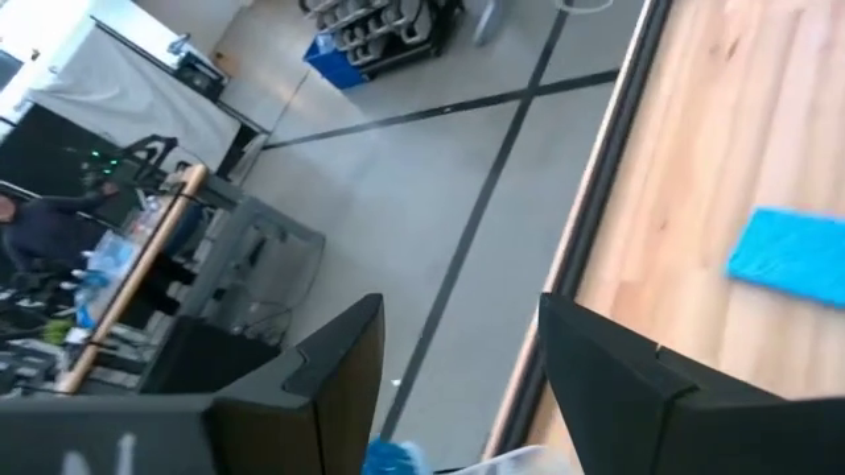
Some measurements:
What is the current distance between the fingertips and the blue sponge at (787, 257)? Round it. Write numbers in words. thirty-four centimetres
